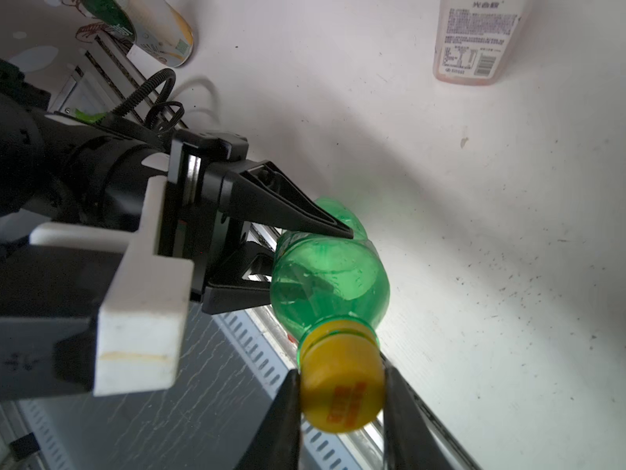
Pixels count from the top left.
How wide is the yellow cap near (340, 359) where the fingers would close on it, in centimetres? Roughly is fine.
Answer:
My estimate is 3 centimetres.
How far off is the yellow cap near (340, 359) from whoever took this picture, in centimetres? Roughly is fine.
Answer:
The yellow cap near (340, 359) sits about 8 centimetres away.
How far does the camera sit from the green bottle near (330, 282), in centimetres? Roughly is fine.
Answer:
That's 12 centimetres.
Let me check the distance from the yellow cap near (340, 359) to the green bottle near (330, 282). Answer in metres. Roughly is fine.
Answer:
0.04 metres or so.
